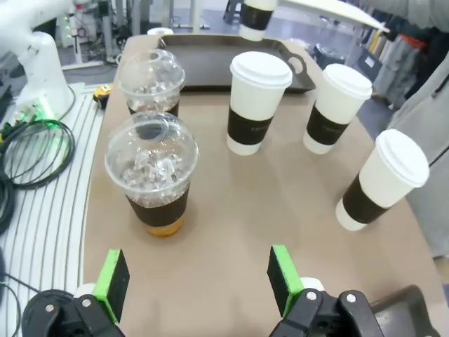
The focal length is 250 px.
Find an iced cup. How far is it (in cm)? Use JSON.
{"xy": [151, 168], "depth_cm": 21.1}
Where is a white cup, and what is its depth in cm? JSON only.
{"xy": [262, 76], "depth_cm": 31.3}
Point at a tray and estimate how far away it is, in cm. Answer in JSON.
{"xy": [205, 55], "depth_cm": 65.2}
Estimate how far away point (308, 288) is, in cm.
10.5
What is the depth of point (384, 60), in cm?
226.9
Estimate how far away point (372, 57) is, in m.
2.700
